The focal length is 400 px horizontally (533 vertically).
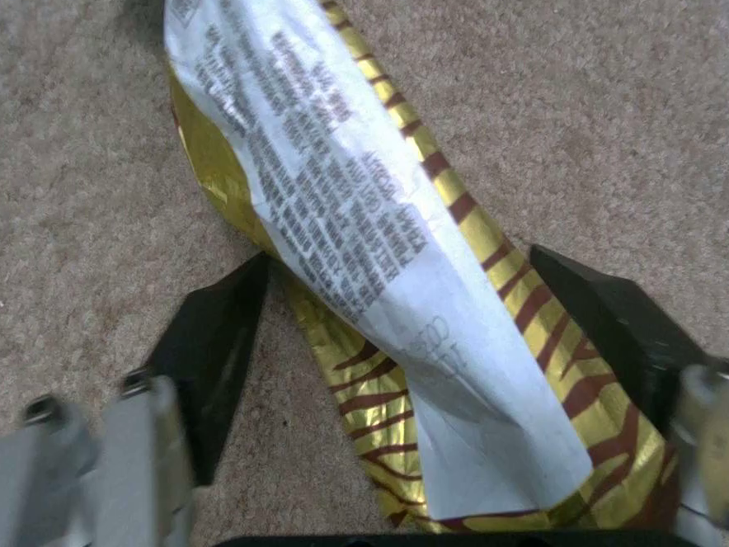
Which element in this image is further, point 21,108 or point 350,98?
point 21,108

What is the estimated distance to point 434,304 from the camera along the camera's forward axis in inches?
3.31

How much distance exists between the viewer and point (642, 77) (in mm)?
140

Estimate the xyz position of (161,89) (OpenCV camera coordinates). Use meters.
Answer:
(-0.075, -0.051, 0.146)

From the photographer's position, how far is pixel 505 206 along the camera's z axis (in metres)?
0.134

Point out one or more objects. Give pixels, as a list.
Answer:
- white printed panel (357,240)

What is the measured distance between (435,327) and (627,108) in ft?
0.350

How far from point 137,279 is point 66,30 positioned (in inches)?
3.25

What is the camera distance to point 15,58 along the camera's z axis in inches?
5.85

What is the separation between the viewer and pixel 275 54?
8.9 centimetres

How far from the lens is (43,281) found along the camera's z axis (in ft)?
0.438

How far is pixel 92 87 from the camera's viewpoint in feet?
0.479

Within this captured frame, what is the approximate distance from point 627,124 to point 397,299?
107 millimetres

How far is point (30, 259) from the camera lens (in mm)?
135

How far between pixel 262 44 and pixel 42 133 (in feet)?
0.352

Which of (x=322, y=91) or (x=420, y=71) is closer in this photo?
(x=322, y=91)

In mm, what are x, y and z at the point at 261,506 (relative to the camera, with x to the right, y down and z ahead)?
(-32, 54, 125)
